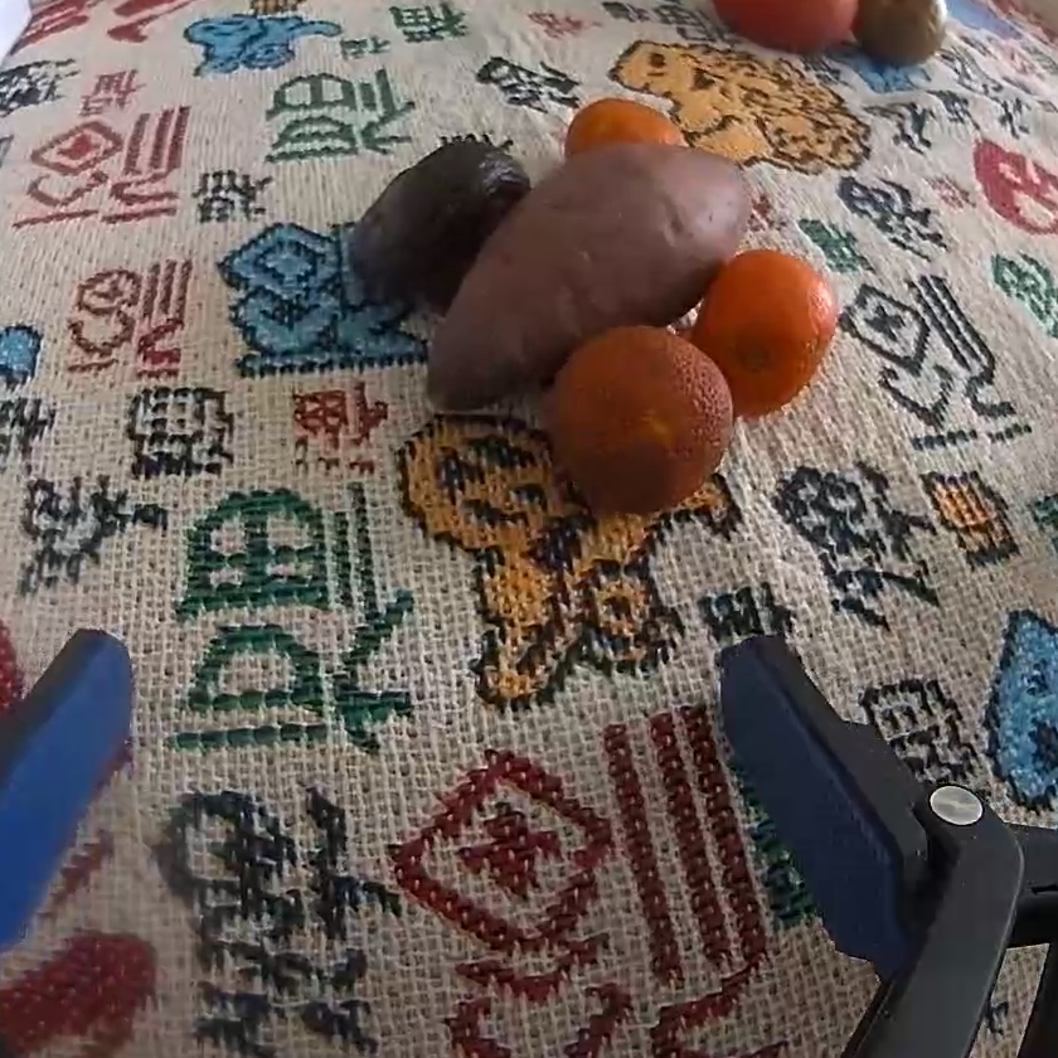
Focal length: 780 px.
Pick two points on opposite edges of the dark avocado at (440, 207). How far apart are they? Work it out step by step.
True size ≈ 4.1 cm
Edge pixels: (376, 300), (487, 141)
Apparent size = √((487 − 376)² + (300 − 141)²) = 194 px
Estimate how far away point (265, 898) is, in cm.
9.7
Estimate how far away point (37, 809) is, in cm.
7.7
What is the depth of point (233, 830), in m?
0.103
